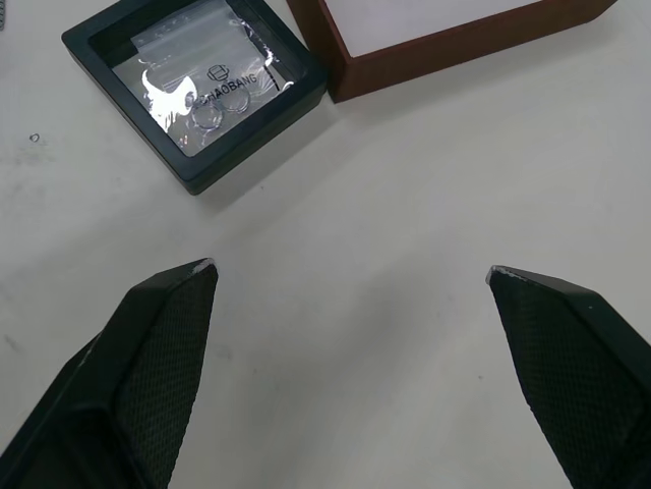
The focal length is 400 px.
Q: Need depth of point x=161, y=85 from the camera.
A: ~149 millimetres
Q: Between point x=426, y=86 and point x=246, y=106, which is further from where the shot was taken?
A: point x=426, y=86
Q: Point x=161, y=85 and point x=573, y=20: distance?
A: ~192 millimetres
